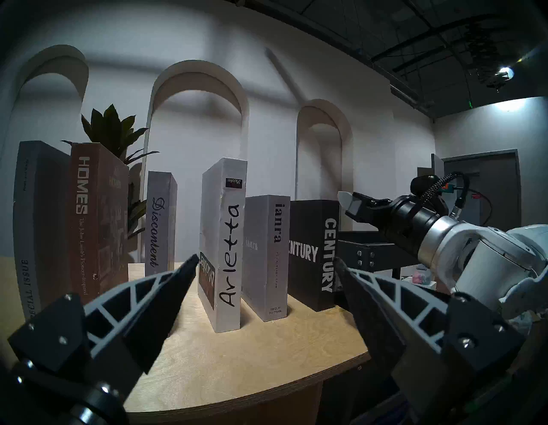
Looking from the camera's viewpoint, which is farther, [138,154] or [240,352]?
[138,154]

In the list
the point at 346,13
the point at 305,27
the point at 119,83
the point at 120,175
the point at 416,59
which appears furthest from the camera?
the point at 346,13

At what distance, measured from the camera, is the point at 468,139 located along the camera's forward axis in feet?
10.089

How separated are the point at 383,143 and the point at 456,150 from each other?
2134 mm

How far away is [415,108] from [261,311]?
4559 millimetres

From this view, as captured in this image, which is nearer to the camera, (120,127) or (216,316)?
(216,316)

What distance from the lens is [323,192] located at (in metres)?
2.365

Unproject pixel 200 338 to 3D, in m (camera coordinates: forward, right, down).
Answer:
(0.290, -0.101, 0.189)

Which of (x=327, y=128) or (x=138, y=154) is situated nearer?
(x=138, y=154)

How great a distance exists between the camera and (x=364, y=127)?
2419 millimetres

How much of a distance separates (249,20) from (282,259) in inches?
94.99

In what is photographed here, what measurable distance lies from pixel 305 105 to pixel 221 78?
882mm

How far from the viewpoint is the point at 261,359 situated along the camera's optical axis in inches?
9.89

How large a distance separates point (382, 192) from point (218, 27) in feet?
8.296

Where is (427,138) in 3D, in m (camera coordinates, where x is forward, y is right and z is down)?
(3.563, 3.038, -1.382)

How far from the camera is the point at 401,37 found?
3.543 metres

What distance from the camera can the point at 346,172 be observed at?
2.411 m

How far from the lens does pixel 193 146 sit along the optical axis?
1747 mm

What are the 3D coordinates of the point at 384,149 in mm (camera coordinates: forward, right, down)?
(2583, 1515, -804)

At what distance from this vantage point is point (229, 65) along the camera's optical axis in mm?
1687

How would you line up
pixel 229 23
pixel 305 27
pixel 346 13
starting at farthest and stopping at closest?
pixel 346 13, pixel 305 27, pixel 229 23

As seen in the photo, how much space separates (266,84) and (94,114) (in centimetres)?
143.1

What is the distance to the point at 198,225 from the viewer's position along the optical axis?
176.4cm
